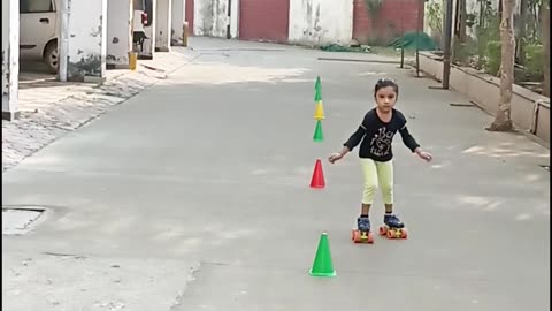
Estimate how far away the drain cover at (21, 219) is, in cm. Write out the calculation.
Edges: (2, 210), (45, 210)
Physical size ≈ 32.0 cm
Size in the image = 45 - 2 = 43 px
Focal length ≈ 1010 px
Depth = focal length · physical size / size in the image = 1010 · 32.0 / 43 = 751.6 cm
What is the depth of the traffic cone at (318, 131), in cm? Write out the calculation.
Edges: (318, 119), (318, 141)
Physical size ≈ 26.7 cm
Size in the image = 141 - 119 = 22 px
Depth = focal length · physical size / size in the image = 1010 · 26.7 / 22 = 1225.8 cm
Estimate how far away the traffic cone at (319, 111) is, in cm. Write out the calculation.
Edges: (320, 100), (320, 119)
Physical size ≈ 26.2 cm
Size in the image = 119 - 100 = 19 px
Depth = focal length · physical size / size in the image = 1010 · 26.2 / 19 = 1392.7 cm
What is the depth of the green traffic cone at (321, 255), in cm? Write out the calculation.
Edges: (322, 232), (322, 276)
Physical size ≈ 27.5 cm
Size in the image = 276 - 232 = 44 px
Depth = focal length · physical size / size in the image = 1010 · 27.5 / 44 = 631.2 cm
